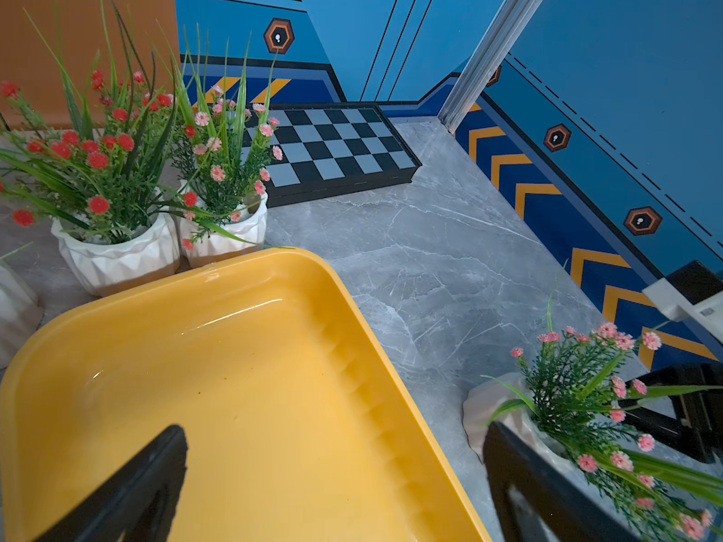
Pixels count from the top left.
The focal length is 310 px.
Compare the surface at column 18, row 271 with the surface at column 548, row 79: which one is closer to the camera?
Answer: Between the surface at column 18, row 271 and the surface at column 548, row 79, the one more in the foreground is the surface at column 18, row 271.
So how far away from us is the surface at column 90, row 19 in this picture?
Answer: The surface at column 90, row 19 sits 306mm from the camera.
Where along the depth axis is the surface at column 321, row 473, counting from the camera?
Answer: The scene depth at the surface at column 321, row 473 is 274mm.
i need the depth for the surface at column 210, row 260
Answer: The estimated depth of the surface at column 210, row 260 from the camera is 297mm.
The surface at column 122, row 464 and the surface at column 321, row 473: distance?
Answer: Taking depth into account, the surface at column 122, row 464 and the surface at column 321, row 473 are 160mm apart.
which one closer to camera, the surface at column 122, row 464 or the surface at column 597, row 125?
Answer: Between the surface at column 597, row 125 and the surface at column 122, row 464, the nearer to the camera turns out to be the surface at column 122, row 464.
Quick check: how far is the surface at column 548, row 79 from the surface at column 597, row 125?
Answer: The actual distance between the surface at column 548, row 79 and the surface at column 597, row 125 is close to 122mm.
